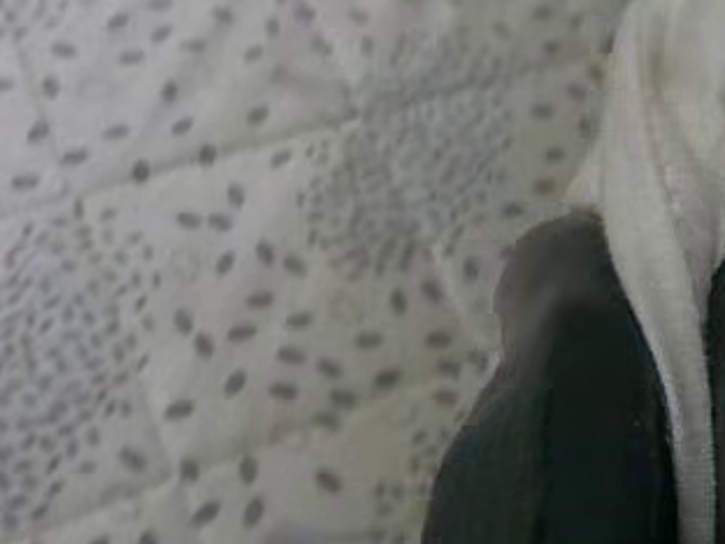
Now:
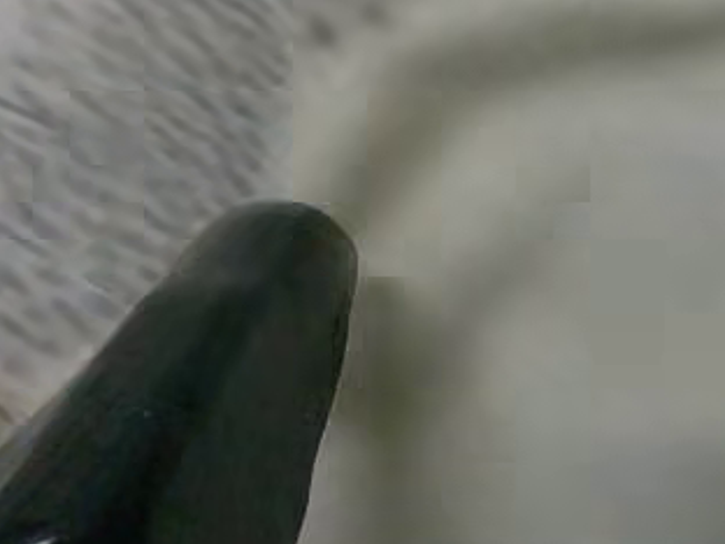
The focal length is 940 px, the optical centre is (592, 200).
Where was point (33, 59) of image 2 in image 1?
[376, 527]
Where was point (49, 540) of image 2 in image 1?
on the gripper
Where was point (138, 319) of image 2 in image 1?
on the gripper
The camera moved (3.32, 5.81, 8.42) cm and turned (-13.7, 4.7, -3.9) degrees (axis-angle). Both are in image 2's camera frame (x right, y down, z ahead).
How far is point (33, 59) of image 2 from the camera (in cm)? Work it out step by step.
Match in image 1: (376, 527)
Lens distortion: small
Without the rotation = (376, 527) rotated by (13.7, -4.7, 3.9) degrees = (292, 277)
Shift in x = 292 - 33 = 259 px
Pixels from centre = 292 - 592 = -300 px
Depth = (focal length · move right - pixels from centre · move ahead) / shift = (940 · 3.32 - (-300) · 8.42) / 259 = (3120.8 - (-2526)) / 259 = 5646.8 / 259 = 21.8 cm
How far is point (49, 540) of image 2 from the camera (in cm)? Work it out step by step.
Match in image 1: it moves with the camera, so can't triangulate
Depth by eye ≈ 5.5 cm
